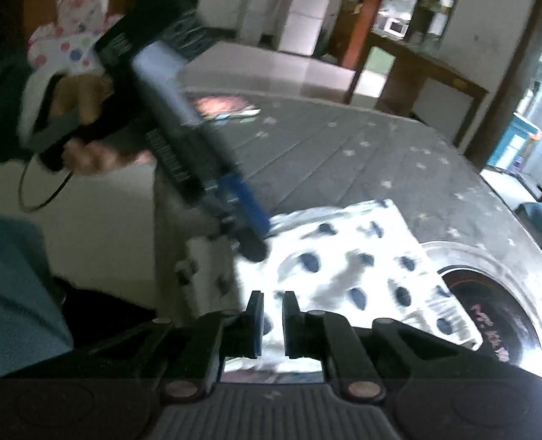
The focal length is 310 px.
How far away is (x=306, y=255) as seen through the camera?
285 mm

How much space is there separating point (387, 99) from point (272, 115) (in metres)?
3.090

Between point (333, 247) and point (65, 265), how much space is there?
1.090 m

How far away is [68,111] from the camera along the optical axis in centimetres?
22.1

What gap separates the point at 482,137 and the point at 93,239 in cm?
277.7

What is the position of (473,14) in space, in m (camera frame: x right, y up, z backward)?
(1.801, 1.843, -1.889)

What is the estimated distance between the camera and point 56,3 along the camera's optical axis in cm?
239.6

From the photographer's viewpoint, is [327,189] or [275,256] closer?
[275,256]

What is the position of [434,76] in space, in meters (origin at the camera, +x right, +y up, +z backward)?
(1.157, 1.028, -1.837)

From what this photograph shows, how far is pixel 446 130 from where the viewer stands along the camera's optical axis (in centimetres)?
244.6

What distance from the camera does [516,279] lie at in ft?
1.335

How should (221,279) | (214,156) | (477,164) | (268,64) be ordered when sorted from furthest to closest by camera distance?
(268,64) > (477,164) > (221,279) > (214,156)

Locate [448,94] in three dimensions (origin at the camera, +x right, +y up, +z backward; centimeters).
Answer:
(162.3, 116.1, -236.8)

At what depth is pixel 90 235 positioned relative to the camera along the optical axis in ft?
3.686

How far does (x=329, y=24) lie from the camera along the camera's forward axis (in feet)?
13.384

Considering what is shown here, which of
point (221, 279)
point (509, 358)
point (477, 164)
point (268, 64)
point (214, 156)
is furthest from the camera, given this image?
point (268, 64)

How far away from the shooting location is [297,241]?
293 mm

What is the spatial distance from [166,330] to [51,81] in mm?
294

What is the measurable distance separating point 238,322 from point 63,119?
0.786ft

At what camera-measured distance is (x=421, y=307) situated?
27.2cm

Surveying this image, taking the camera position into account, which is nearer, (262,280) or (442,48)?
(262,280)

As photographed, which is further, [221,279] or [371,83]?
[371,83]

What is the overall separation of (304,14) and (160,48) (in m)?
4.435
